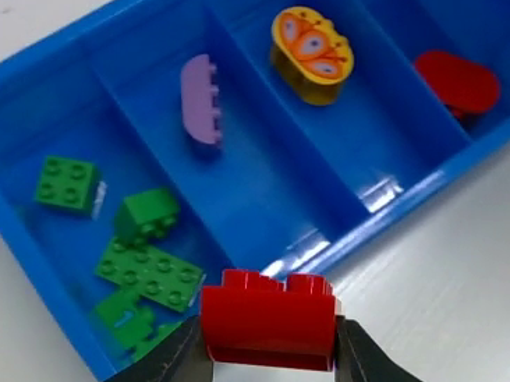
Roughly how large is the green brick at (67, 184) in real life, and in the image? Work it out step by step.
Actual span ~ 3.6 cm
Edges: (39, 178), (97, 191)
Apparent span = sqrt((97 - 39)**2 + (191 - 178)**2) = 59 px
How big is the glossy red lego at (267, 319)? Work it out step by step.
Actual span ~ 3.2 cm
Edges: (201, 314), (334, 324)
Apparent span = sqrt((334 - 201)**2 + (324 - 314)**2) = 133 px
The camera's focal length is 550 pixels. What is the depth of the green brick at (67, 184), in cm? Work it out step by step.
Depth = focal length * actual span / apparent span = 550 * 3.6 / 59 = 33.6 cm
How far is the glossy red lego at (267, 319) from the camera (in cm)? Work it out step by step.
Depth = focal length * actual span / apparent span = 550 * 3.2 / 133 = 13.2 cm
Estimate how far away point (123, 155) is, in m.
0.373
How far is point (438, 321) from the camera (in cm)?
37.6
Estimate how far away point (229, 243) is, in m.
0.369
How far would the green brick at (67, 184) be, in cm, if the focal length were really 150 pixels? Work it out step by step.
Depth = focal length * actual span / apparent span = 150 * 3.6 / 59 = 9.2 cm
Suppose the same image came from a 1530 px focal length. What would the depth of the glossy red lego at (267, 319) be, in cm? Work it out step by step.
Depth = focal length * actual span / apparent span = 1530 * 3.2 / 133 = 36.8 cm
